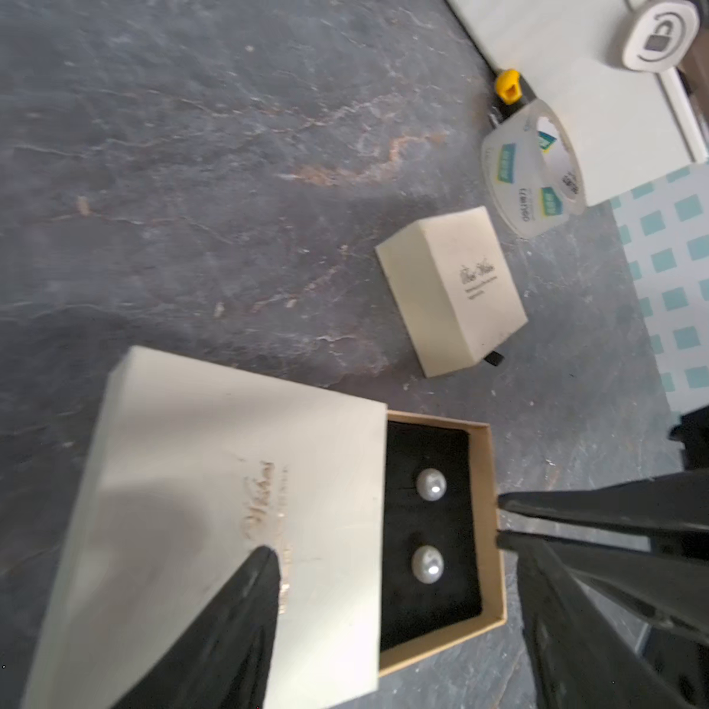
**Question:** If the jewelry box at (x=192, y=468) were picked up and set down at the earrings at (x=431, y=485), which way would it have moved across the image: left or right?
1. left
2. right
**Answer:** 2

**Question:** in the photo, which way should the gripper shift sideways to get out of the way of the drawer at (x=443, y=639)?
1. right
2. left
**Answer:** 2

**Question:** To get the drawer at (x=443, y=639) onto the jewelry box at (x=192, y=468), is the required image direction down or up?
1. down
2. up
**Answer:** 2

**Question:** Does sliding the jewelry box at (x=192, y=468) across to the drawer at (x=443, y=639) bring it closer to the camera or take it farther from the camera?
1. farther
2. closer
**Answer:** 1

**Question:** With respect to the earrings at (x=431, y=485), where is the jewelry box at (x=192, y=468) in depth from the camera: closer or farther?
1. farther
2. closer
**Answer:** 2

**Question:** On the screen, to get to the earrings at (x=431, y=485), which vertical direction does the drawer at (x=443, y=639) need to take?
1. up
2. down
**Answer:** 1

